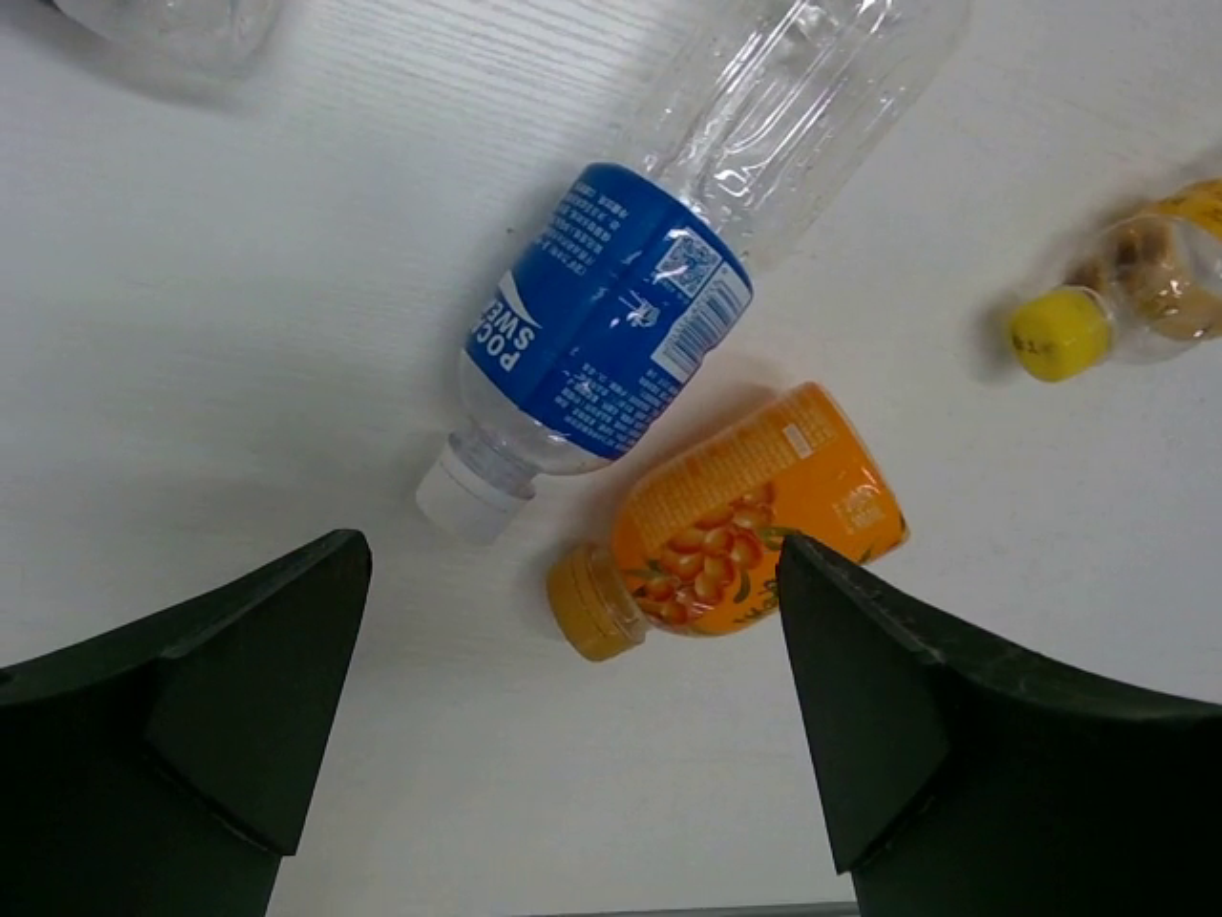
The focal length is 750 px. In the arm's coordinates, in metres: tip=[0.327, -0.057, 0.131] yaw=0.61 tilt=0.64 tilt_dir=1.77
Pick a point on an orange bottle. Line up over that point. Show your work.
Orange bottle: pixel (684, 568)
Where the gripper would land: (506, 448)
Offset right in the picture ≈ 0.052 m
Offset up in the picture ≈ -0.040 m
Picture right, in the arm's axes = (cos(yaw), sin(yaw)) = (cos(0.61), sin(0.61)) = (0.820, 0.573)
Picture up, in the arm's axes = (-sin(yaw), cos(yaw)) = (-0.573, 0.820)
Move = offset right · picture right + offset up · picture up = 0.052 · (0.820, 0.573) + (-0.040) · (-0.573, 0.820) = (0.066, -0.003) m
Goal = tip + move = (0.327, -0.057) + (0.066, -0.003) = (0.393, -0.060) m
Length of the move = √(0.066² + (-0.003)²) = 0.066 m
Lined up already (within 0.02 m)? 0.066 ≥ 0.02, so no
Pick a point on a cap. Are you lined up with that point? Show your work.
Cap: pixel (1062, 329)
Where the gripper would land: (506, 448)
Offset right in the picture ≈ 0.205 m
Offset up in the picture ≈ 0.026 m
Picture right, in the arm's axes = (cos(yaw), sin(yaw)) = (cos(0.61), sin(0.61)) = (0.820, 0.573)
Picture up, in the arm's axes = (-sin(yaw), cos(yaw)) = (-0.573, 0.820)
Move = offset right · picture right + offset up · picture up = 0.205 · (0.820, 0.573) + 0.026 · (-0.573, 0.820) = (0.153, 0.139) m
Goal = tip + move = (0.327, -0.057) + (0.153, 0.139) = (0.480, 0.082) m
Length of the move = √(0.153² + 0.139²) = 0.207 m
Lined up (within 0.02 m)? 0.207 ≥ 0.02, so no
